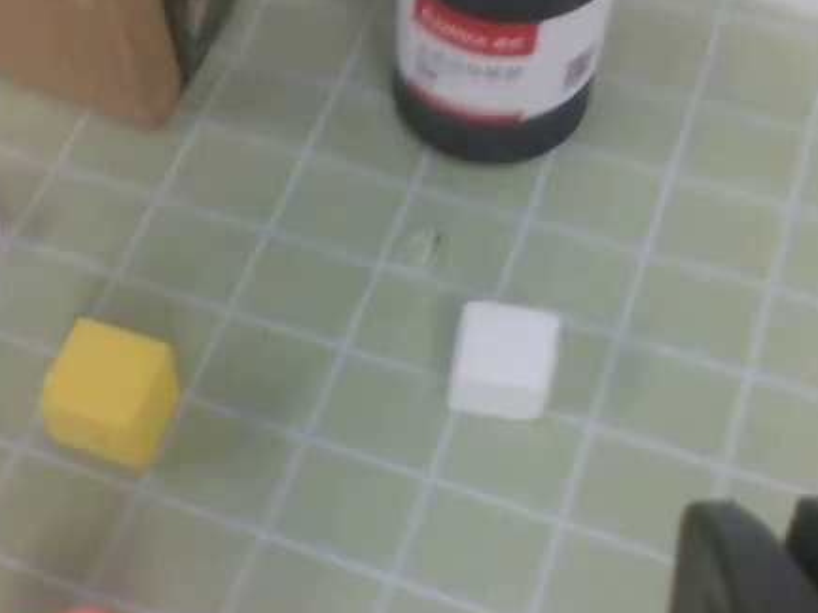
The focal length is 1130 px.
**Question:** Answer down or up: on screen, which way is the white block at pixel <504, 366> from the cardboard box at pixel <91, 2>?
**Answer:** down

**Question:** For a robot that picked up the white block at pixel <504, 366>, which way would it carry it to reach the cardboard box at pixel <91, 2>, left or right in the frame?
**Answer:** left

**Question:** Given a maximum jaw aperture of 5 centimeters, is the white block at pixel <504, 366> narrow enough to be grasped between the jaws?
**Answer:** yes

